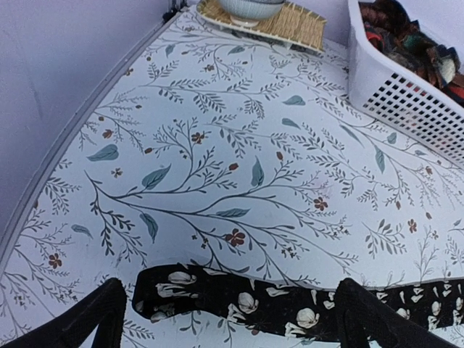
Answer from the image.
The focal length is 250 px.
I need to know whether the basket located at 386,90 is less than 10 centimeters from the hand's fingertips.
no
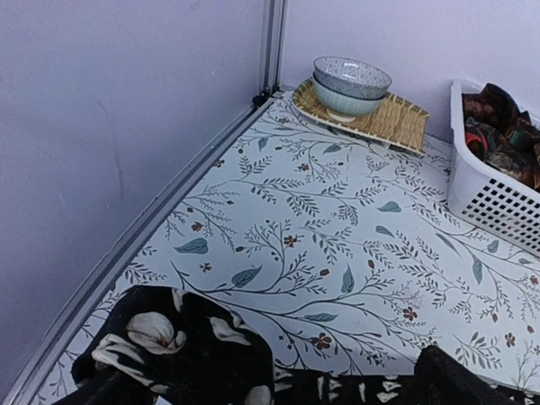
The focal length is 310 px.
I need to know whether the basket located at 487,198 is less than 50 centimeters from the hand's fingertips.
yes
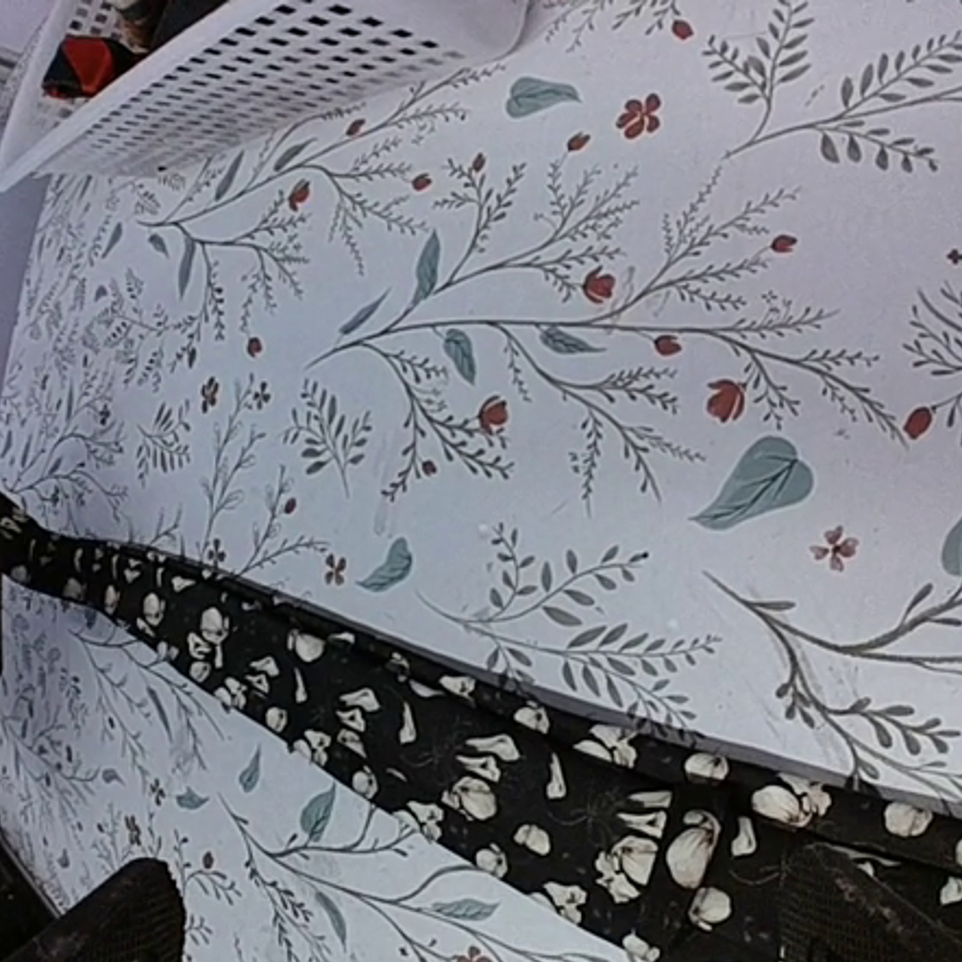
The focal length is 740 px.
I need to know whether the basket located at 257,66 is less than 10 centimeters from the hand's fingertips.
no
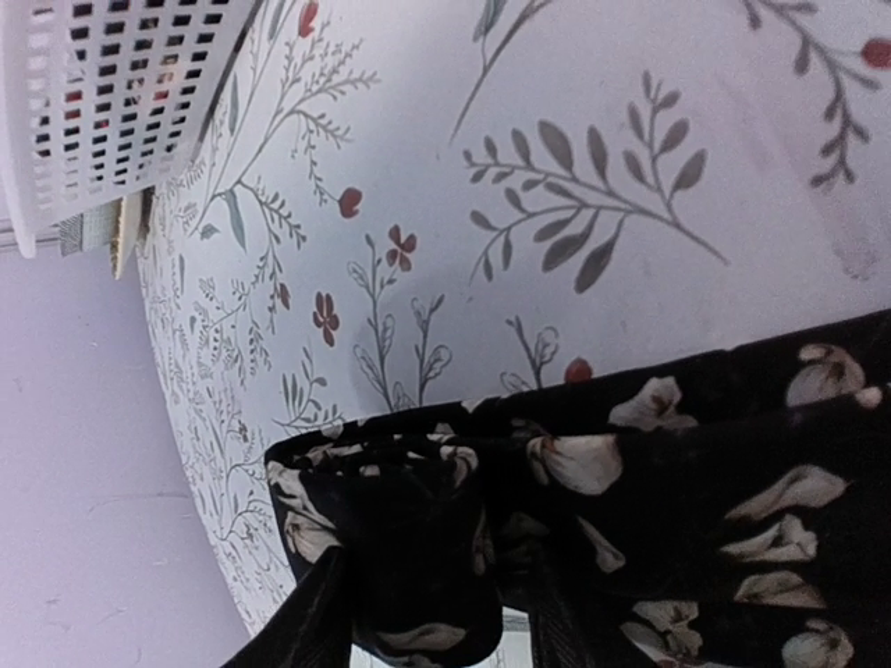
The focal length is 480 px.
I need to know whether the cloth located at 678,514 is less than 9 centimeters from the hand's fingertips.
yes
